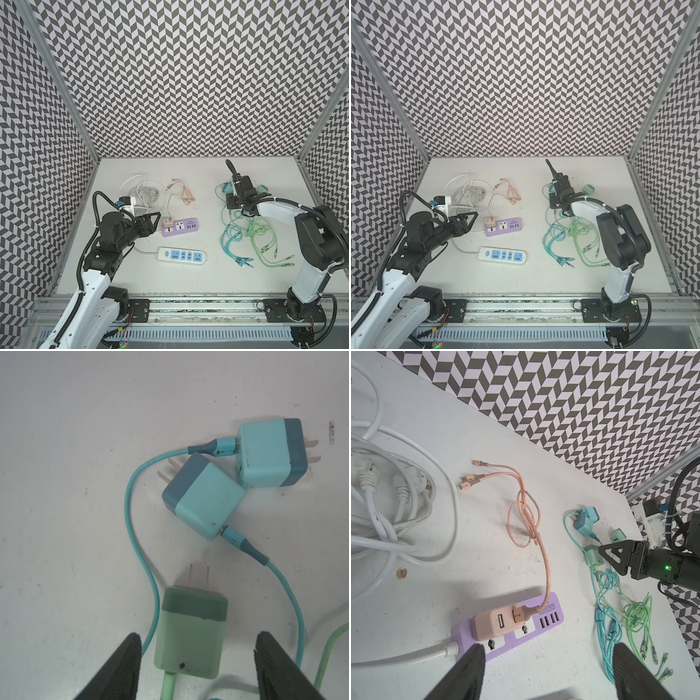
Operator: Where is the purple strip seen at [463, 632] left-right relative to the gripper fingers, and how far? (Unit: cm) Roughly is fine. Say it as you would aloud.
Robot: nine centimetres to the left
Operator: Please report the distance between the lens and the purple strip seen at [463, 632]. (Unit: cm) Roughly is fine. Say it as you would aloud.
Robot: twenty-two centimetres
